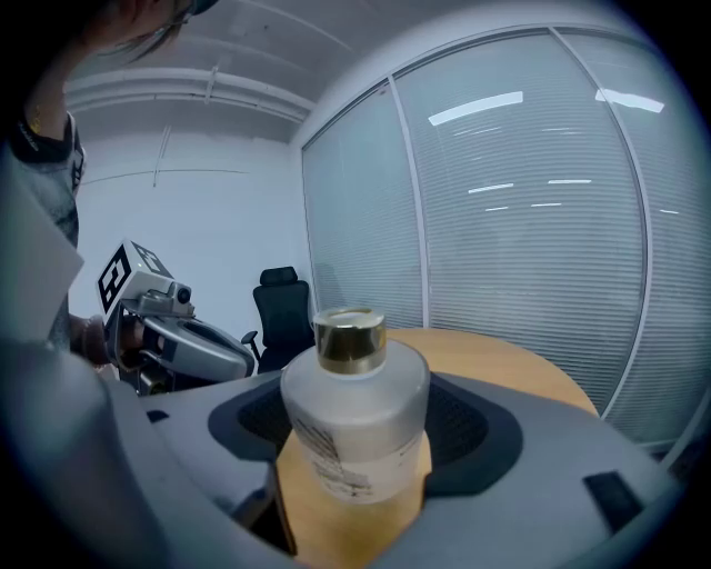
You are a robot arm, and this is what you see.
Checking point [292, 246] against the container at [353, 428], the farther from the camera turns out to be point [292, 246].
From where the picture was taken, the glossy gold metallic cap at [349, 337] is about 59 mm away.
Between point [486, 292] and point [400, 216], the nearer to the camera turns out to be point [486, 292].
